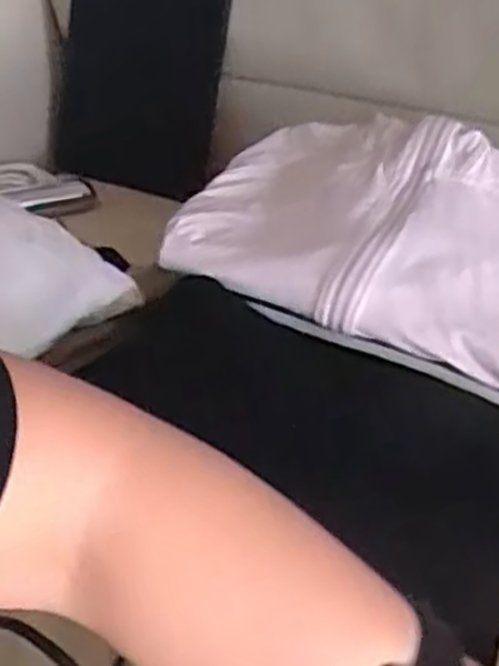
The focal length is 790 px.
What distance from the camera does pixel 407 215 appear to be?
0.572 m

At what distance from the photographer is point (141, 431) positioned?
236mm

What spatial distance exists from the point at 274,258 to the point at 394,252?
8.4 centimetres

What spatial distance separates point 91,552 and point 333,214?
387mm

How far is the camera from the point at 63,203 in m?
0.849

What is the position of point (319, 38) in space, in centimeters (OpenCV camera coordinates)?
(10.0, -41.4, 114.7)

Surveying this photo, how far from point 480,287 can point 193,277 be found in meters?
0.203

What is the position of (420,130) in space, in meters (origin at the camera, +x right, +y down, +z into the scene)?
(0.131, -0.153, 0.610)

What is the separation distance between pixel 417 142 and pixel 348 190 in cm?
6.6

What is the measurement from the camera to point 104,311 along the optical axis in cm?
58.1

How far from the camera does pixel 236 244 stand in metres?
0.580

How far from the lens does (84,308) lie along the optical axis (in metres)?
0.576

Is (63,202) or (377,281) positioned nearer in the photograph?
(377,281)

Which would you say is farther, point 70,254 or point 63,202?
point 63,202

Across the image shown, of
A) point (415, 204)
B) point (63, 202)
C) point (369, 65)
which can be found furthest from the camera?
point (369, 65)

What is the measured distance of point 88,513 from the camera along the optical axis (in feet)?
0.755

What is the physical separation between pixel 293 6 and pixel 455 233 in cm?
62.5

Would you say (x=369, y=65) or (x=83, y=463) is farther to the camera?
(x=369, y=65)

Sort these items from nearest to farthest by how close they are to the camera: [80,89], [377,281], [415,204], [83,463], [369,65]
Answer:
1. [83,463]
2. [377,281]
3. [415,204]
4. [80,89]
5. [369,65]

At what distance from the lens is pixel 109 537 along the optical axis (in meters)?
0.235

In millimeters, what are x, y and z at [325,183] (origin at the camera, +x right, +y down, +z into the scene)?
(59, -114, 613)

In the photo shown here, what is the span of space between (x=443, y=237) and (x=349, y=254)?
0.078 meters

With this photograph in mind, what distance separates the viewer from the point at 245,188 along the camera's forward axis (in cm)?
63.6
